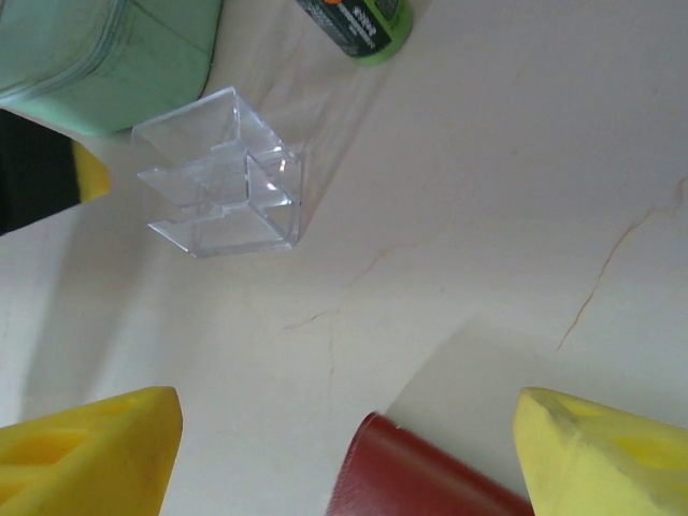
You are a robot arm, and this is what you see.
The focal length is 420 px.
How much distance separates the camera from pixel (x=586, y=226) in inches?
Around 7.5 in
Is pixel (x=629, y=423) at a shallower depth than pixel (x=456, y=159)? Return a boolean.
True
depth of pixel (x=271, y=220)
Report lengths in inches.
Around 11.5 in
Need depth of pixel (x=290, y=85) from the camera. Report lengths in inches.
Around 12.1 in
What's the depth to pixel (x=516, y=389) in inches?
Around 7.7 in
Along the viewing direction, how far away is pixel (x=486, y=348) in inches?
Around 8.1 in
